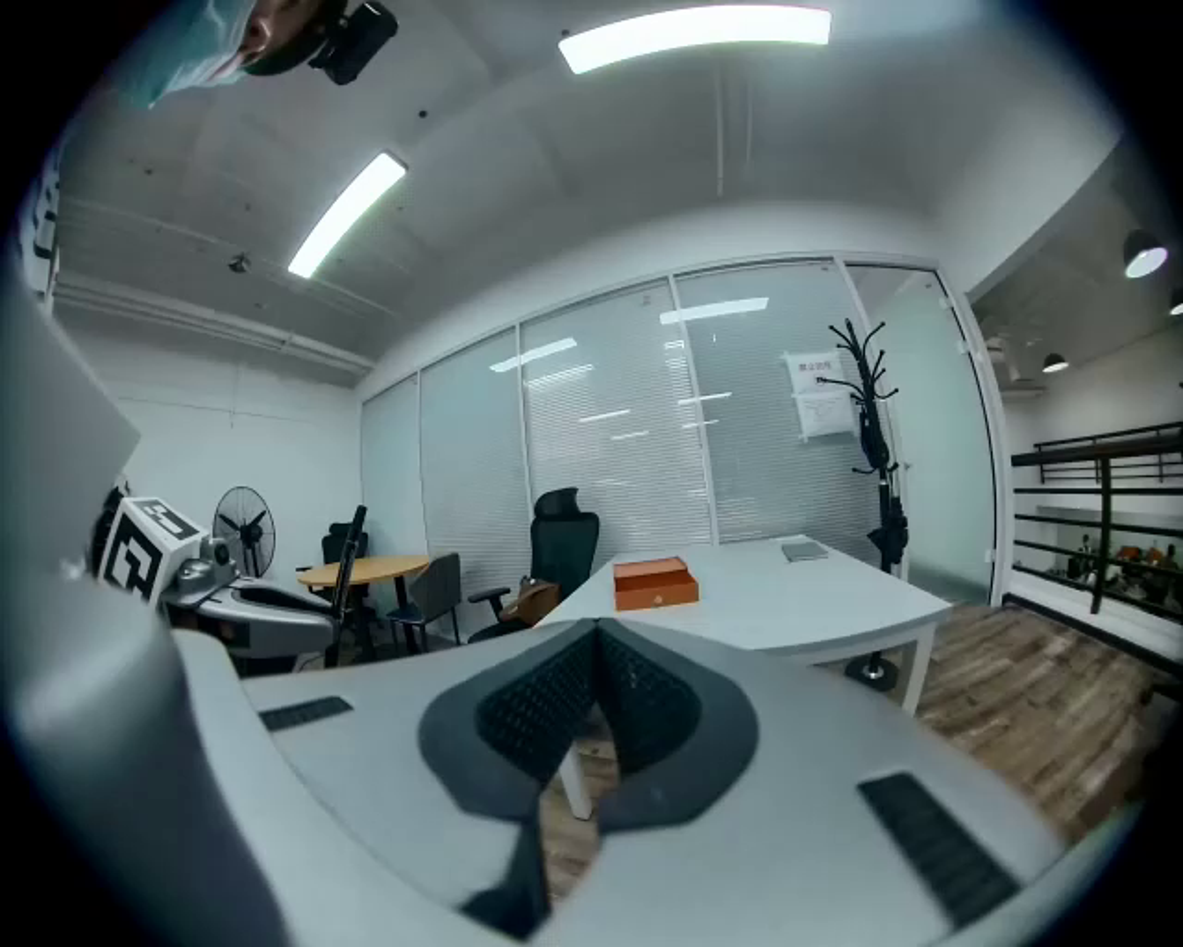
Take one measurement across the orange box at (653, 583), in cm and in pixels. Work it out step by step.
True span ≈ 25.8 cm
Edge pixels: (616, 588), (693, 579)
Span in the image = sqrt((693 - 616)^2 + (588 - 579)^2) = 78 px
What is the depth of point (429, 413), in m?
2.188
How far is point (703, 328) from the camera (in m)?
1.486
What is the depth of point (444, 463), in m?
2.086
